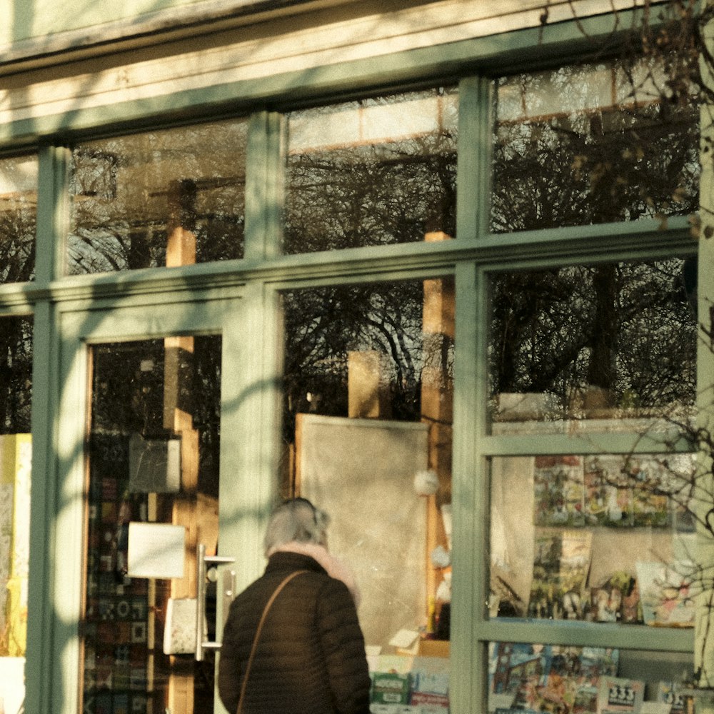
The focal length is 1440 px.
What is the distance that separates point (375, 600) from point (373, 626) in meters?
0.11

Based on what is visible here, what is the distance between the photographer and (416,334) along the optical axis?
6285 millimetres

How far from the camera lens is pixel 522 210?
6102mm

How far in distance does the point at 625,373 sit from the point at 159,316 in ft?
7.84

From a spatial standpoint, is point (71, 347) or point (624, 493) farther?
point (71, 347)

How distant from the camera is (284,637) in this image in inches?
200

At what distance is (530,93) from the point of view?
6145 millimetres

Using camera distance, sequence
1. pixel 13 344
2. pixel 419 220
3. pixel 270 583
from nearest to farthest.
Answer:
pixel 270 583, pixel 419 220, pixel 13 344

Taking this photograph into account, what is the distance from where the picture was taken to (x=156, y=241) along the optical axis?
7109 mm

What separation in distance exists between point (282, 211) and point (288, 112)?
0.48 m

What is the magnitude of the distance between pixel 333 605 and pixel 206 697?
6.05 feet

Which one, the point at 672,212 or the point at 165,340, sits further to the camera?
the point at 165,340

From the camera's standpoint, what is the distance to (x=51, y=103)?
727cm

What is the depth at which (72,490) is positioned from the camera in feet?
23.3

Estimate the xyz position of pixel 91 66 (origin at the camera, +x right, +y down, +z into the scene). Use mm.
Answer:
(-1319, -1443, 7145)

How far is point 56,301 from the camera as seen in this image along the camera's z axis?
23.9ft

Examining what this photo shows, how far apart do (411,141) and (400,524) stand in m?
1.71

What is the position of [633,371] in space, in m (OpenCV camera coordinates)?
(1.10, 0.06, 5.73)

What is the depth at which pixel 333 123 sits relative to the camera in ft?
21.8

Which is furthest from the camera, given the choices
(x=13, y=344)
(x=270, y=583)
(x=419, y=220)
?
(x=13, y=344)

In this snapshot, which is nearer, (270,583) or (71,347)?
(270,583)

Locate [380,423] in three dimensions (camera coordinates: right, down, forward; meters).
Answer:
(0.11, 0.29, 6.32)

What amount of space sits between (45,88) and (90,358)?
54.5 inches
